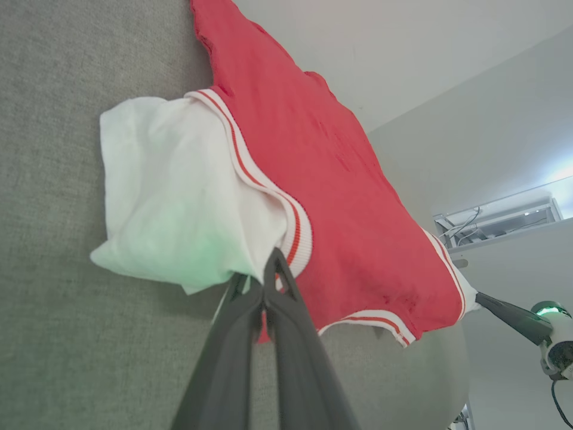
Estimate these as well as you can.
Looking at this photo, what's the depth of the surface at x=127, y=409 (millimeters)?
It's roughly 123 mm from the lens.
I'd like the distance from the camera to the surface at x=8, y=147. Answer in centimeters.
Depth: 12 cm.
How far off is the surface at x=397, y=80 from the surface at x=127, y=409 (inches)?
About 29 in apart.
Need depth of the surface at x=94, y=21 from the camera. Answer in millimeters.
Close to 180 mm.
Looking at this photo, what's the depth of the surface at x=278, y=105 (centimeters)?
Looks like 24 cm.
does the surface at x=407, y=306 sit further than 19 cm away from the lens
Yep.
